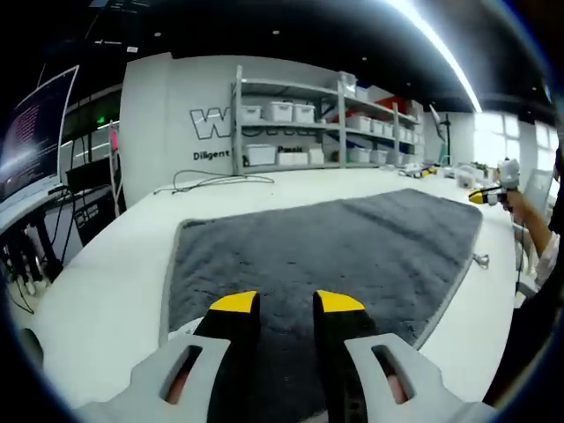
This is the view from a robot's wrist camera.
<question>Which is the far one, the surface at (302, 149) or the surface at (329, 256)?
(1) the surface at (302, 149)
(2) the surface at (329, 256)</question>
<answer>1</answer>
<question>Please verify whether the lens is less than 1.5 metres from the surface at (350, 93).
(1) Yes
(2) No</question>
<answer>2</answer>
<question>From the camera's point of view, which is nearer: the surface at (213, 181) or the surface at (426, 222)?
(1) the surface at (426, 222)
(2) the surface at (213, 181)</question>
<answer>1</answer>
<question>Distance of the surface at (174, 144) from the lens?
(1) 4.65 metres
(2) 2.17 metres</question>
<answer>2</answer>
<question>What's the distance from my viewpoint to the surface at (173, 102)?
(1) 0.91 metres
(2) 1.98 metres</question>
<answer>2</answer>
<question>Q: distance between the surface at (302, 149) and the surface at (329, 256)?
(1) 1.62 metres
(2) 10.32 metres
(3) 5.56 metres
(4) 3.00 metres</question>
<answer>4</answer>
